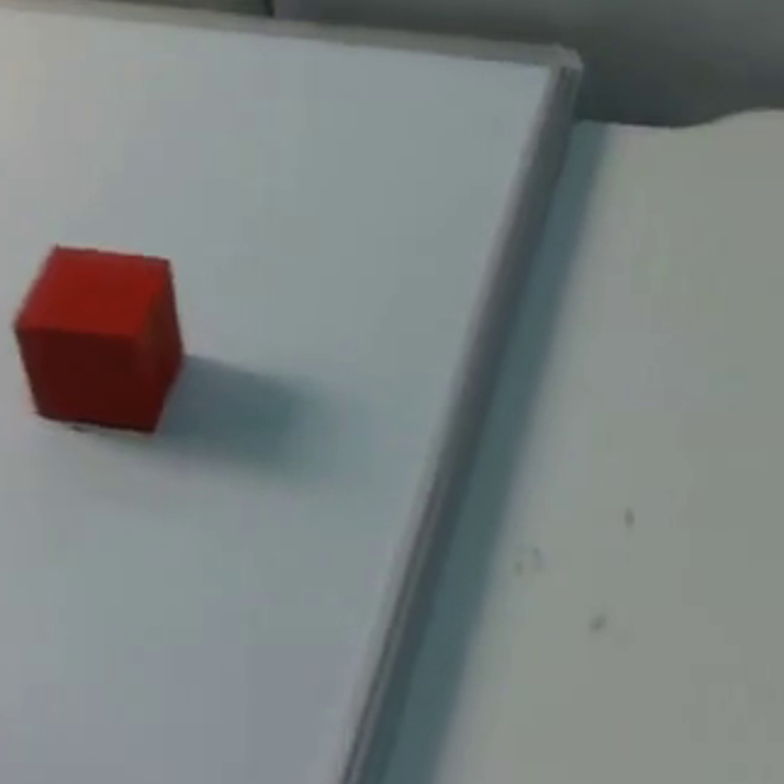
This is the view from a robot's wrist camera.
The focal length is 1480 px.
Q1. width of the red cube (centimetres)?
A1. Something like 7.0 centimeters.

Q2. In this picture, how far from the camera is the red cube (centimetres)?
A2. Maybe 56.3 centimeters.

